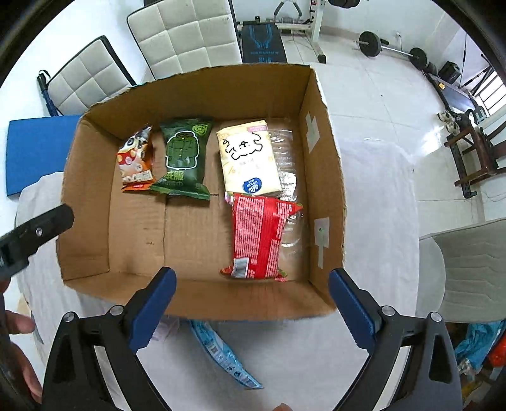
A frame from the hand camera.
Operator: Which of the red packet seen at <259, 236> or the pale yellow tissue pack seen at <248, 158> leaves more empty space between itself and the bottom of the image?
Robot: The pale yellow tissue pack
Operator: Suppose the orange snack packet seen at <134, 161> is moved to where the red packet seen at <259, 236> now sits. Which way does it go in the image, left or right?
Robot: Right
Operator: Splitting the image down the middle, would the right piece hold less or more of the orange snack packet seen at <134, 161> than the left piece?
Robot: Less
